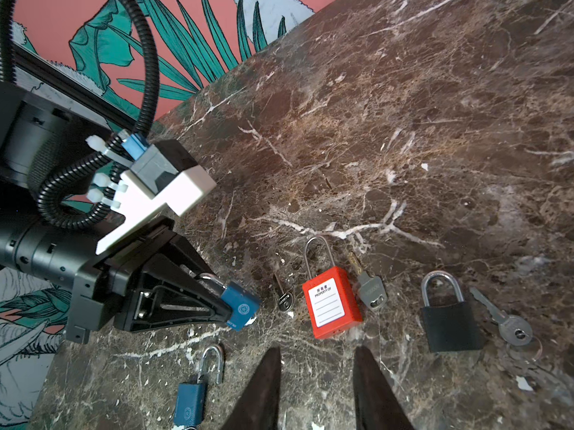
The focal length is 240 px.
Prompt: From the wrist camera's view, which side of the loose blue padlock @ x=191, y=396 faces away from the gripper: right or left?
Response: Left.

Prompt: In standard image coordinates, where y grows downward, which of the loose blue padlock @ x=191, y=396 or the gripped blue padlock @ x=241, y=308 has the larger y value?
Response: The loose blue padlock.

